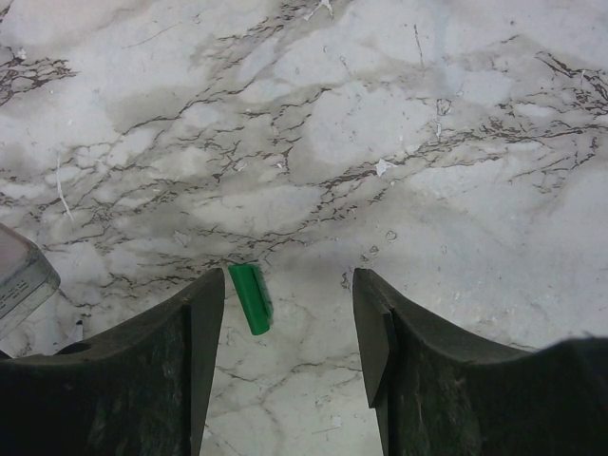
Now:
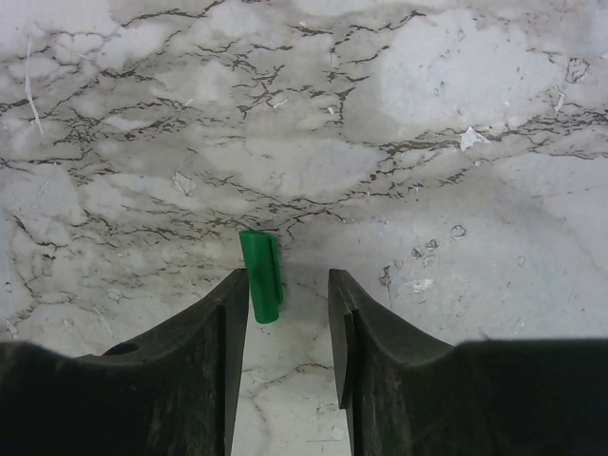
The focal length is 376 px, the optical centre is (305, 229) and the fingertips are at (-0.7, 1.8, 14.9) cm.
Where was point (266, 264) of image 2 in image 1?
[252, 288]
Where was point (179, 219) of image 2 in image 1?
[182, 266]
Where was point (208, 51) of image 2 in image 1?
[185, 140]
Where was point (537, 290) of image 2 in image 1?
[461, 269]
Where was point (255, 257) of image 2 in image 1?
[243, 284]
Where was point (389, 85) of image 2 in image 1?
[317, 140]
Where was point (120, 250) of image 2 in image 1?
[140, 299]
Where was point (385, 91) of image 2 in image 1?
[315, 145]
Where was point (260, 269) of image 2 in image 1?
[248, 292]
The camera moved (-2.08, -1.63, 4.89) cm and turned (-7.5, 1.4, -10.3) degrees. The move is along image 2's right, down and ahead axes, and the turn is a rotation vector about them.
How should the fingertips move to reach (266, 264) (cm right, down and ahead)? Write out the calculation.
Same point in image 1: (252, 288)
Lens distortion: small
Without the rotation = (252, 288) rotated by (7.5, -1.4, 10.3) degrees = (238, 228)
Disparity in y = 228 − 264 = -36 px
Pixels from centre = 228 − 229 = -1 px
Depth = (focal length × move down − pixels from centre × move ahead) ÷ disparity = (376 × (-1.63) − (-1) × 4.89) ÷ (-36) = (-612.88 − (-4.89)) ÷ (-36) = -607.99 ÷ (-36) = 16.9 cm
Right of the camera = (x − centre x) × depth ÷ focal length = (266 − 305) × 16.9 ÷ 376 = -1.8 cm
Down from the camera = (y − centre y) × depth ÷ focal length = (264 − 229) × 16.9 ÷ 376 = 1.6 cm
From the fingertips = (right, down, depth) − fingertips = (-1.8, 1.6, 16.9) − (-0.7, 1.8, 14.9) = (-1.1, -0.2, 2.0) cm
Between the fingers? maybe
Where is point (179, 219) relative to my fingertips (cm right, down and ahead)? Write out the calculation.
Same point in image 1: (182, 266)
Lens distortion: small
Without the rotation = (182, 266) rotated by (7.5, -1.4, 10.3) degrees = (172, 193)
Disparity in y = 193 − 219 = -26 px
Pixels from centre = 193 − 229 = -36 px
Depth = (focal length × move down − pixels from centre × move ahead) ÷ disparity = (376 × (-1.63) − (-36) × 4.89) ÷ (-26) = (-612.88 − (-176.04)) ÷ (-26) = -436.84 ÷ (-26) = 16.8 cm
Right of the camera = (x − centre x) × depth ÷ focal length = (179 − 305) × 16.8 ÷ 376 = -5.6 cm
Down from the camera = (y − centre y) × depth ÷ focal length = (219 − 229) × 16.8 ÷ 376 = -0.4 cm
From the fingertips = (right, down, depth) − fingertips = (-5.6, -0.4, 16.8) − (-0.7, 1.8, 14.9) = (-4.9, -2.2, 1.9) cm
Between the fingers? no
